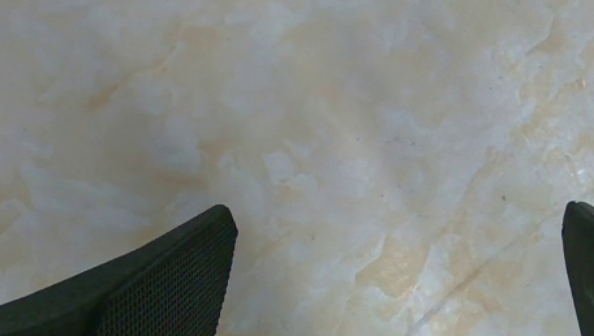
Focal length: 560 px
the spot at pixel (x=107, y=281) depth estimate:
10.0 centimetres
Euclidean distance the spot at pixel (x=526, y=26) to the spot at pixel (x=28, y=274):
28.0 centimetres
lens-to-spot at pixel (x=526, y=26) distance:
28.4 centimetres
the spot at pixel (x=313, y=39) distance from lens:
28.8 centimetres
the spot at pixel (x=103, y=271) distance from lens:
10.6 centimetres
